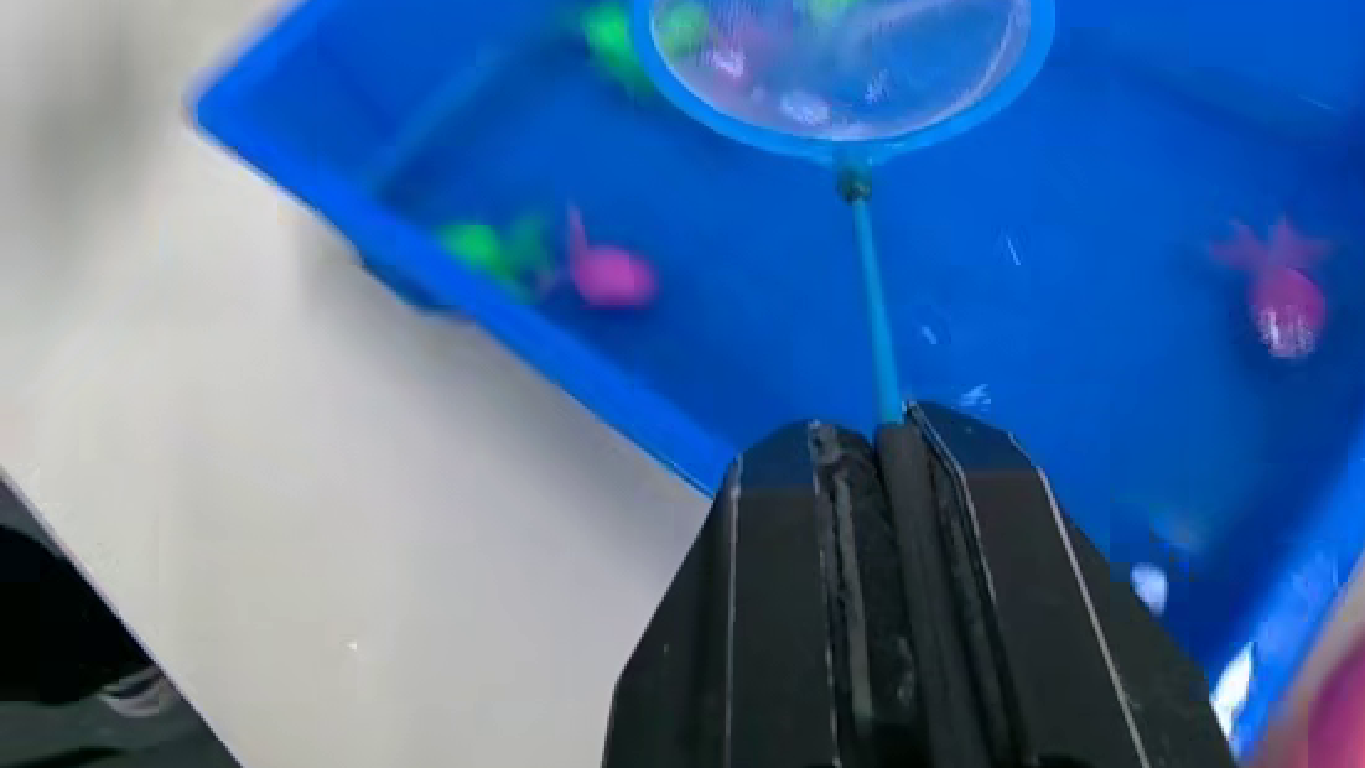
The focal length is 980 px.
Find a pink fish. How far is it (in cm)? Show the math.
Pixel: (1284, 296)
Opposite edges: (1246, 304), (1319, 261)
Apparent span = √((1319 − 1246)² + (304 − 261)²) = 85 px
True span ≈ 2.2 cm
Depth = focal length × true span / apparent span = 980 × 2.2 / 85 = 25.4 cm
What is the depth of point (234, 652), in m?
0.27
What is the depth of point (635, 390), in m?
0.20
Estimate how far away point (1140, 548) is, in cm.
22.0
